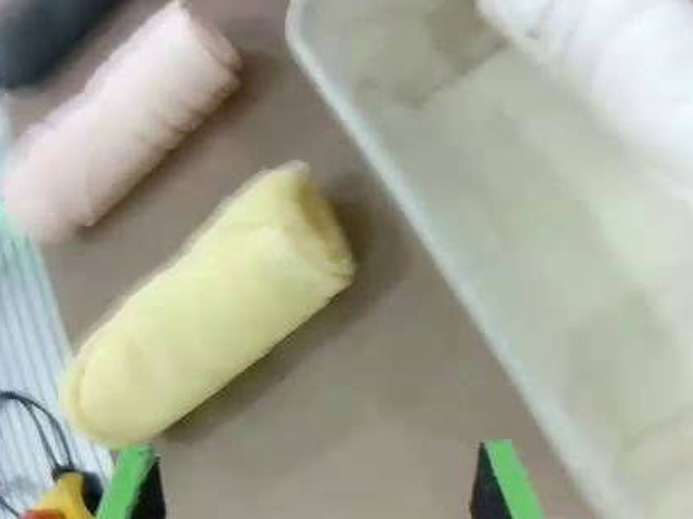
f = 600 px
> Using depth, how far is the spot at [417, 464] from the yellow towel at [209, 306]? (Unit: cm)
15.0 cm
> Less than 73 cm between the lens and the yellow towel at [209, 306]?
Yes
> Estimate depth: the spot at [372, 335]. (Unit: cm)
35.8 cm
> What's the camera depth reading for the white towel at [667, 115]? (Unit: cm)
23.7 cm
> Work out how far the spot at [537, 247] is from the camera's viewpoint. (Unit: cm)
32.1 cm
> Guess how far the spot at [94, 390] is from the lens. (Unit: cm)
35.1 cm
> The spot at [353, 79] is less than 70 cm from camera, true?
Yes
